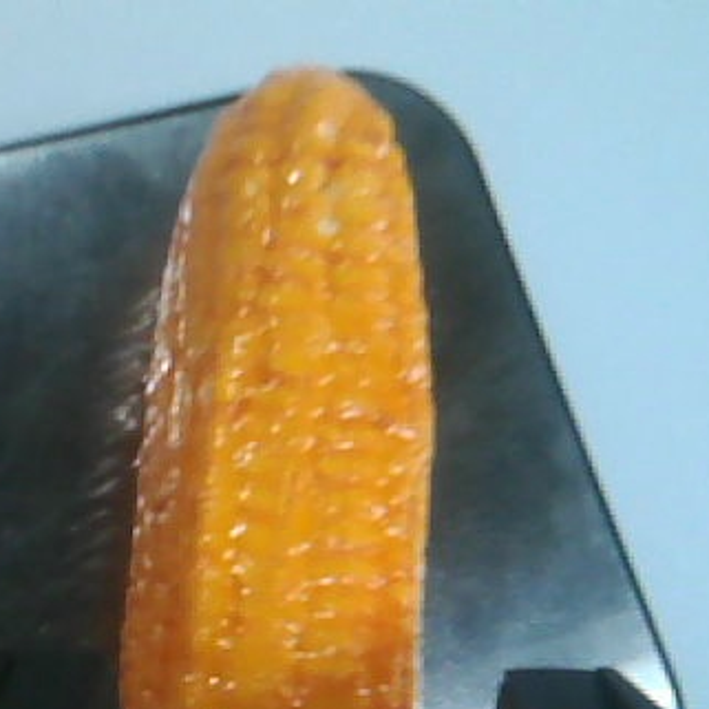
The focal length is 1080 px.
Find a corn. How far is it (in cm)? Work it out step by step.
Position in the image: (270, 630)
Edge pixels: (134, 554), (420, 570)
Size in the image = sqrt((420 - 134)^2 + (570 - 554)^2) = 286 px
True size: about 3.7 cm
Distance from the camera = focal length * true size / size in the image = 1080 * 3.7 / 286 = 14.0 cm
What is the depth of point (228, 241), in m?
0.143
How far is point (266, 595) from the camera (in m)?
0.130
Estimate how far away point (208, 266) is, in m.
0.143
